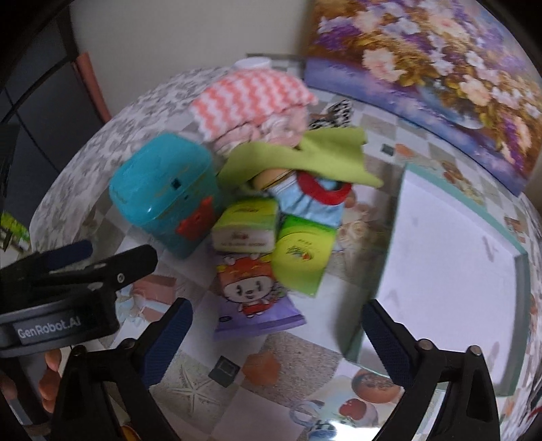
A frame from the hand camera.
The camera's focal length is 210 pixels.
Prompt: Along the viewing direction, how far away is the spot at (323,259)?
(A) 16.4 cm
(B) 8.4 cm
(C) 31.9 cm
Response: A

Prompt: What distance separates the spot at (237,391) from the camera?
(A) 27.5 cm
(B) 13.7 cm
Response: B

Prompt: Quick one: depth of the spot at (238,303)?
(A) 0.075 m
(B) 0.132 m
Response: B

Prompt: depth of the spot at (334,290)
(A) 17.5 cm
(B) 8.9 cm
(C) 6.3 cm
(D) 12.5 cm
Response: A

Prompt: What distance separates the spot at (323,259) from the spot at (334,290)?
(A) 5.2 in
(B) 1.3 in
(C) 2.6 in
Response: B

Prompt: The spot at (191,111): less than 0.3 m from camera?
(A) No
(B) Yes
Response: B

